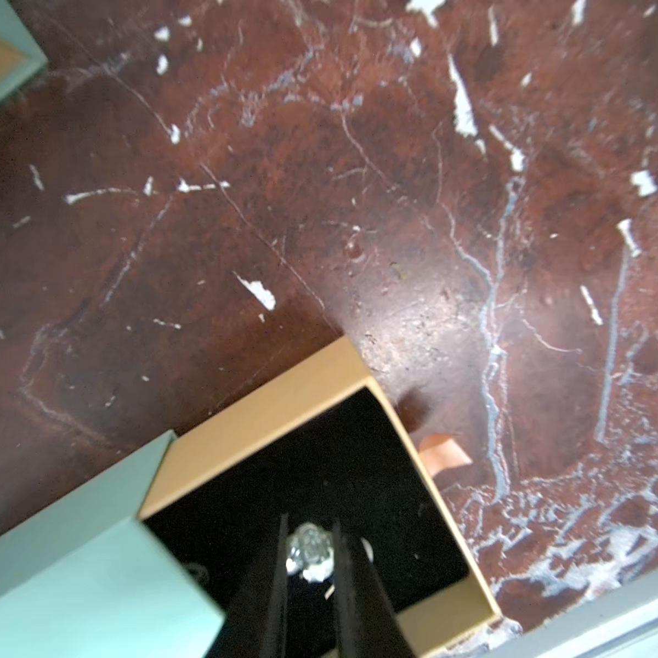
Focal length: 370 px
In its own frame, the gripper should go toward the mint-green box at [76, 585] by 57 mm left and 5 mm down.
